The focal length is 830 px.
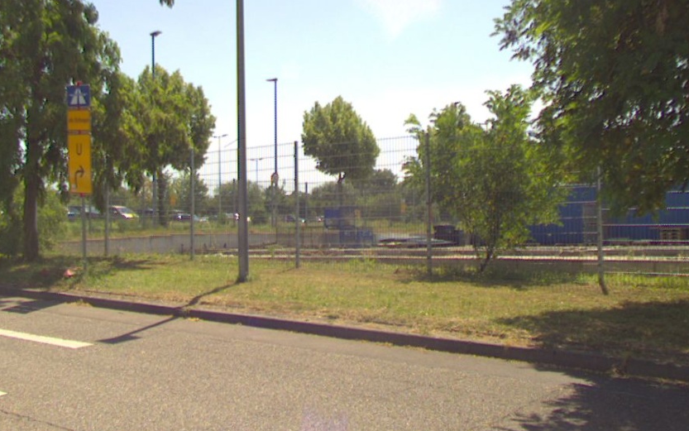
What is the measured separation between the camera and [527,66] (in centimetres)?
1018

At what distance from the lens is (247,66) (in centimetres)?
1225

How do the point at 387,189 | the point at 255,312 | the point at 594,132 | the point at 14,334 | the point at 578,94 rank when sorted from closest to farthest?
the point at 594,132, the point at 578,94, the point at 14,334, the point at 255,312, the point at 387,189

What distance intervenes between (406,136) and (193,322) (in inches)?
186

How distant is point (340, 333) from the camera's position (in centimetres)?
902

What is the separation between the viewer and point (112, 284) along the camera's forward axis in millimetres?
13330

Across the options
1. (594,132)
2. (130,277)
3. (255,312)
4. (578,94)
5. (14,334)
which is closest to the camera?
(594,132)

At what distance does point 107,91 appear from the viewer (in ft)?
47.1

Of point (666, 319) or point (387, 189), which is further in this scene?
point (387, 189)

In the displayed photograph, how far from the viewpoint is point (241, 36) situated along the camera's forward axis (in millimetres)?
12041

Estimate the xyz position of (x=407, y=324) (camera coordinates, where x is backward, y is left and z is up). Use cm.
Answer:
(-915, -66, -116)

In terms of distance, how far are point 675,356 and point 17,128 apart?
33.8 ft

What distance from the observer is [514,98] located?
13.6 m

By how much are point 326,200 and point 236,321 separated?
4.12m

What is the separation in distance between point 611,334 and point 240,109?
6051mm

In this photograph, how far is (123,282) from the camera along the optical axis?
541 inches

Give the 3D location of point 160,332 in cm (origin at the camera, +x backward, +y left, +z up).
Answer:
(-957, 218, -133)

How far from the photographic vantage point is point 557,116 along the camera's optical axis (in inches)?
350

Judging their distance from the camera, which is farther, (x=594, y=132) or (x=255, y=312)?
(x=255, y=312)

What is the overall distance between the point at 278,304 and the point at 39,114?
5.70 metres

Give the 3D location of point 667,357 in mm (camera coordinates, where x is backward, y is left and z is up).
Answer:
(-7544, -2787, -1198)

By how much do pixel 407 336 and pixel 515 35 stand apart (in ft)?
12.8
